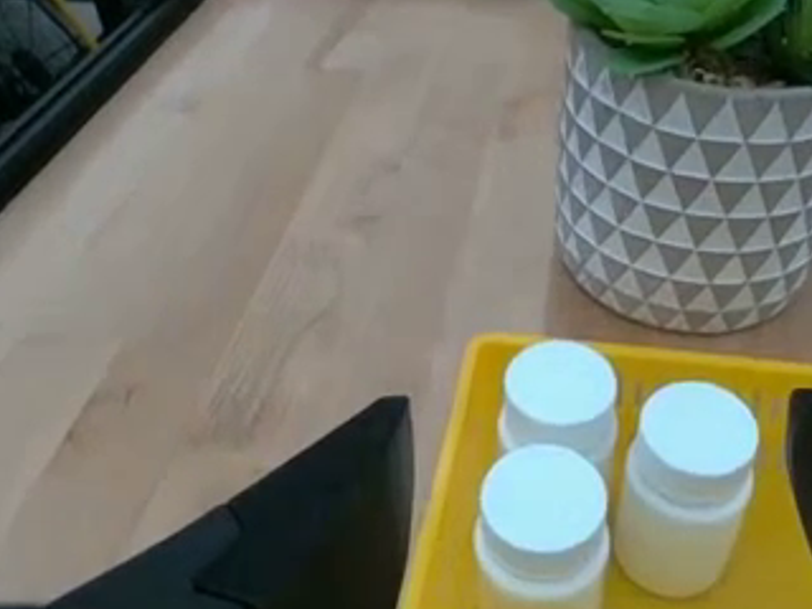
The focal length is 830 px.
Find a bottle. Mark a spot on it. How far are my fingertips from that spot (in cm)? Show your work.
Where the fingertips would meet: pixel (594, 422), depth ≈ 11.0 cm
Bottle: pixel (691, 458), depth ≈ 23.7 cm
Ahead = object depth − fingertip depth = 23.7 − 11.0 = 12.7 cm
Right of the fingertips ≈ 4.0 cm
Down from the fingertips ≈ 3.3 cm
Total distance = √(ahead² + right² + down²) = √(12.7² + 4.0² + 3.3²) = 13.7 cm
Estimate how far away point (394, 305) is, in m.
0.39
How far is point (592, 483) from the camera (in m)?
0.23
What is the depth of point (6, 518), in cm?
29.9
